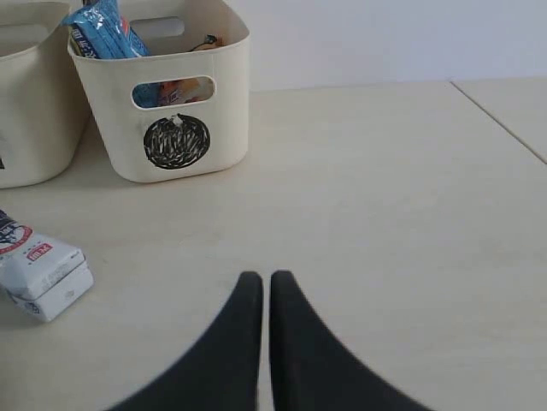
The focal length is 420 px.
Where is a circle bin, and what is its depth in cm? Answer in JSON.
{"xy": [219, 119], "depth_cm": 43.8}
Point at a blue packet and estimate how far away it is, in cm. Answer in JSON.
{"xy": [101, 34], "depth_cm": 41.7}
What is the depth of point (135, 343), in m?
0.308
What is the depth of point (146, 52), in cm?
52.9
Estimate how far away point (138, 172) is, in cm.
45.1
